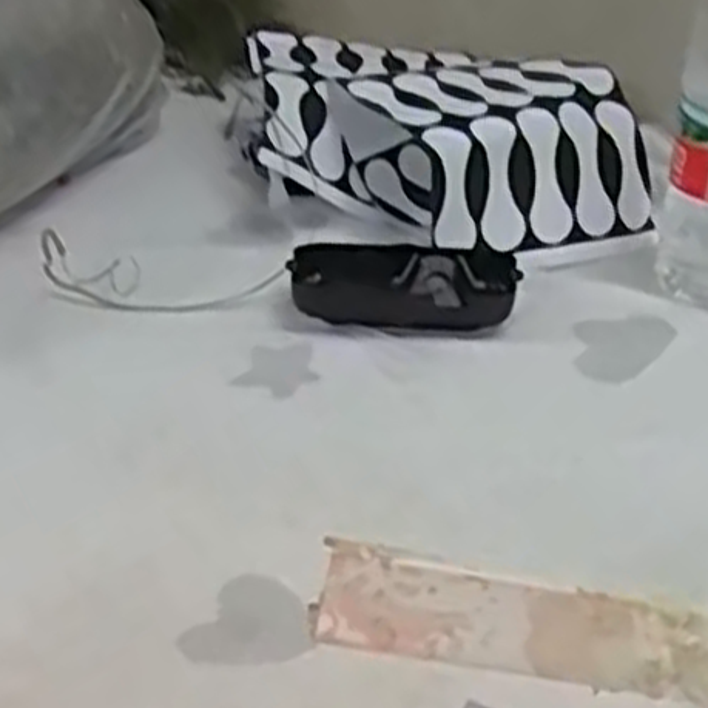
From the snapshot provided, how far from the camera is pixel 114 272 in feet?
1.995

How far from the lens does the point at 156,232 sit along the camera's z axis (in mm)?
653

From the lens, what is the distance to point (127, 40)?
0.735 meters

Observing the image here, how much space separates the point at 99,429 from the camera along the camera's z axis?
0.505 metres

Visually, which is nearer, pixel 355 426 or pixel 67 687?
pixel 67 687

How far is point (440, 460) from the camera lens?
19.49 inches

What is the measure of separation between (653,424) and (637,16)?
31.2 cm

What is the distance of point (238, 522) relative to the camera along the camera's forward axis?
0.459 meters

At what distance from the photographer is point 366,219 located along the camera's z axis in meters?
0.684

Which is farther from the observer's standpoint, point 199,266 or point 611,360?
point 199,266

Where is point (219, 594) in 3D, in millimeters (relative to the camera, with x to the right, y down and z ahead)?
(-49, 87, 430)

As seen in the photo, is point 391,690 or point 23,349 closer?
point 391,690

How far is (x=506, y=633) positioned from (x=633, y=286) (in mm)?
355

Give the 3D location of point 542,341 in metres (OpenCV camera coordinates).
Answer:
(0.090, -0.006, 0.567)

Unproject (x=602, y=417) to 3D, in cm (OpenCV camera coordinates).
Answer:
(10.9, 2.8, 52.3)

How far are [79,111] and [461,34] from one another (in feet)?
0.989

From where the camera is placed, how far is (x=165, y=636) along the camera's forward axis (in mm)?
412

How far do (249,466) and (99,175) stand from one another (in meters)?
0.294

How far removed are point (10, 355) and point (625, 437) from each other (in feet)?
0.932

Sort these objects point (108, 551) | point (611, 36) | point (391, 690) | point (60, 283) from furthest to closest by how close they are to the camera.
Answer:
point (611, 36)
point (60, 283)
point (108, 551)
point (391, 690)

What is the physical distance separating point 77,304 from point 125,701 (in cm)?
25.7

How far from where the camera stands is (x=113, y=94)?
71.6 centimetres

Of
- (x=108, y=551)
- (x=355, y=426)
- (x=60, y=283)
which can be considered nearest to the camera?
(x=108, y=551)
